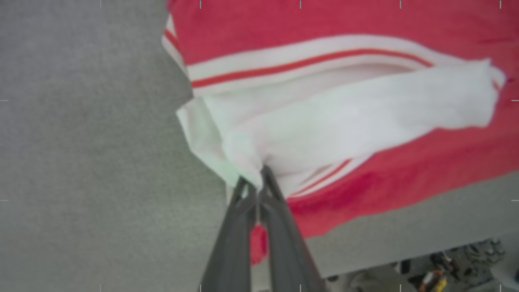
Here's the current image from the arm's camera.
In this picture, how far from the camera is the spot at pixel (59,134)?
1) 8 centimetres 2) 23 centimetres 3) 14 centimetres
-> 3)
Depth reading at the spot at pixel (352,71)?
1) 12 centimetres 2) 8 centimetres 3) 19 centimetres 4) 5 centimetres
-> 1)
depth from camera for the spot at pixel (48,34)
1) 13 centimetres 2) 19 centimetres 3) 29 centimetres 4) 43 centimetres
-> 1)
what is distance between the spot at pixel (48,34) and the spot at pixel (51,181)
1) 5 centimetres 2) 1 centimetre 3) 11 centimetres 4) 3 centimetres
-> 3)
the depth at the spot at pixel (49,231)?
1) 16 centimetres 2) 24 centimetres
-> 1)
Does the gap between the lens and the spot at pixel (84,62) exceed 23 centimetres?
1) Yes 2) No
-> 2)
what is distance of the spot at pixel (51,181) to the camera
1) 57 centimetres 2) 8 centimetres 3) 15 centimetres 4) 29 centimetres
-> 3)
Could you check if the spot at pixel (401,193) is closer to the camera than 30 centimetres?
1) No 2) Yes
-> 2)
